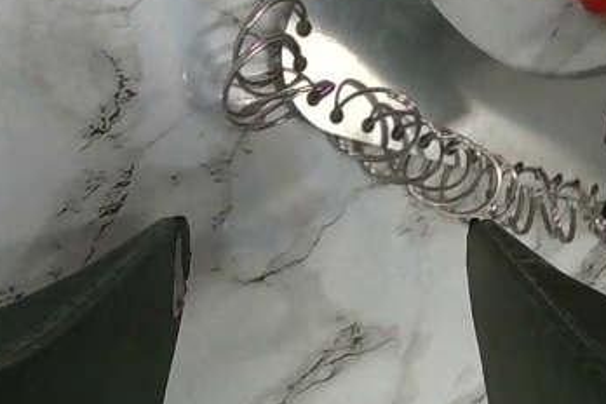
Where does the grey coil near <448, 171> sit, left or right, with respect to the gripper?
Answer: right
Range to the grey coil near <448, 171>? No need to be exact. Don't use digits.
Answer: eight inches
